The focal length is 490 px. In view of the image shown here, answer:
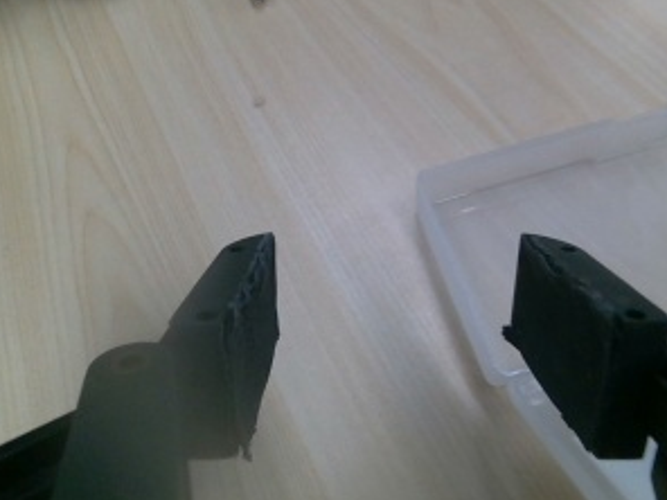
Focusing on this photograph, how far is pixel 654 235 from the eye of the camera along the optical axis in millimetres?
163

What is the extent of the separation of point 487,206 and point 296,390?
9.3cm

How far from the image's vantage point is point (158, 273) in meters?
0.18

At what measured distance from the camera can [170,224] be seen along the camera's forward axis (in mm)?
187

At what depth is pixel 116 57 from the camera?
235mm

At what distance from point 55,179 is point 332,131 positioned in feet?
0.38

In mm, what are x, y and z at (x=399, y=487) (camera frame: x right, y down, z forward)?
(19, 67, 137)

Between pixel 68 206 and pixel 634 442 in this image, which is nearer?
pixel 634 442

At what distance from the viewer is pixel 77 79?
23.1cm

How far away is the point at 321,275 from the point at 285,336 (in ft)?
0.08

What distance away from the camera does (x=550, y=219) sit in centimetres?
17.0

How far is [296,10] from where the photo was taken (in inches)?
9.38

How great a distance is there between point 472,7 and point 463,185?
102 mm

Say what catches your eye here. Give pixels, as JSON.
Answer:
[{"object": "clear plastic case", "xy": [665, 199]}]

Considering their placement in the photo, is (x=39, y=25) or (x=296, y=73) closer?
(x=296, y=73)

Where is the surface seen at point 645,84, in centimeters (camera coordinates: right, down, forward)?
(12.8, -6.8, 19.4)

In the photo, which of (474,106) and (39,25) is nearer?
(474,106)

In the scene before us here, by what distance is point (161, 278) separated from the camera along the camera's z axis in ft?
0.58
